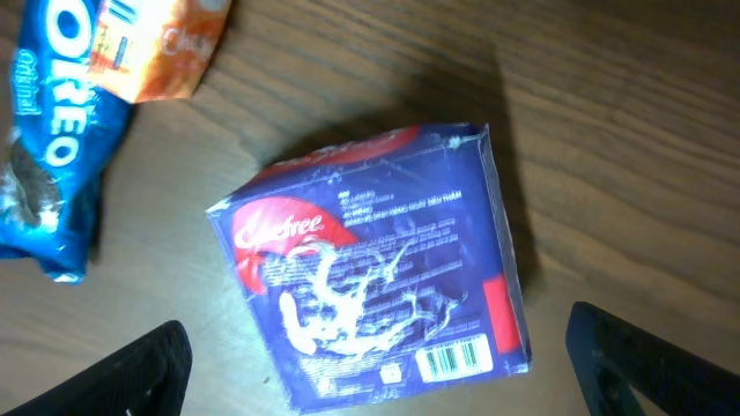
Q1. Of the two objects the blue packet at (71, 117) and the orange snack packet at (157, 35), which is at the greater distance from the gripper's fingertips?
A1. the blue packet

Q2. Is the end effector positioned to the right of the small barcode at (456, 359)?
A2. nope

Q3. The small barcode stays where it is. Does the blue packet at (71, 117) need to move up or down in the image to get there?
A3. down

